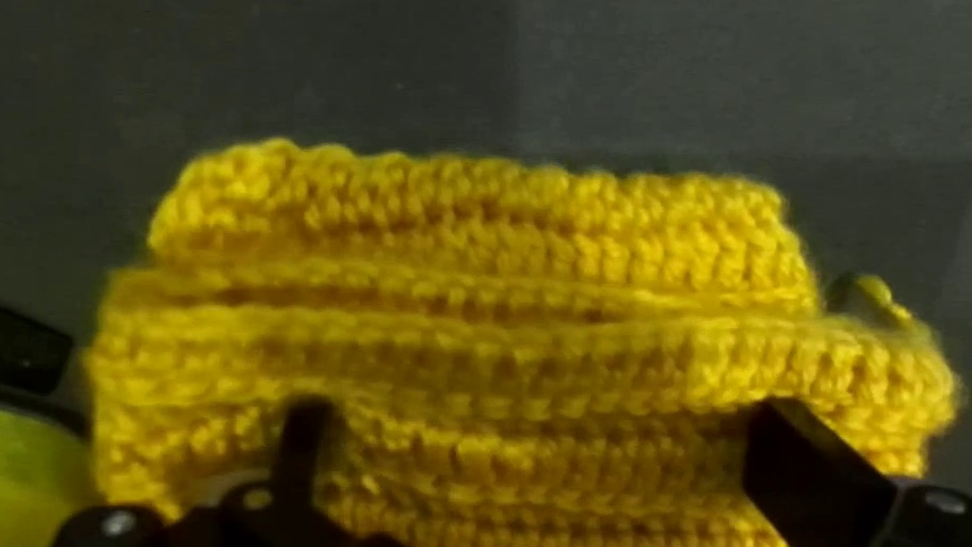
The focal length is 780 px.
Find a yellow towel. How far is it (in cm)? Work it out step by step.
Pixel: (483, 365)
Endpoints: (89, 344), (955, 415)
Size in the image = sqrt((955 - 89)^2 + (415 - 344)^2) = 869 px
Real size ≈ 17.2 cm
Distance = focal length * real size / size in the image = 780 * 17.2 / 869 = 15.4 cm
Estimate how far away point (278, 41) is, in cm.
14.6
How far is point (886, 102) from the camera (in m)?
0.16
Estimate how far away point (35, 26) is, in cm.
14.1
